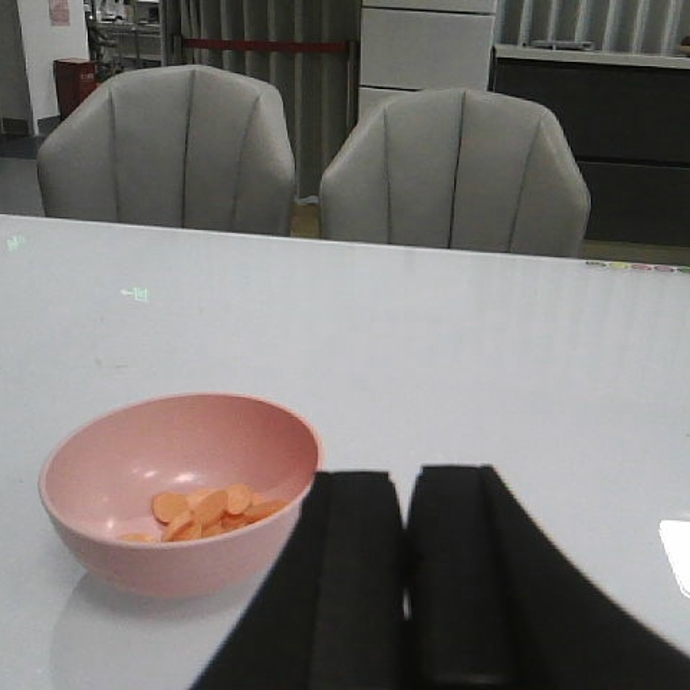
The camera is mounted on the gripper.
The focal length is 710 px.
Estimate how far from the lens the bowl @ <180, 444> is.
416 millimetres
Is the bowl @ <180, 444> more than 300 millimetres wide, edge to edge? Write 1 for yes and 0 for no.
0
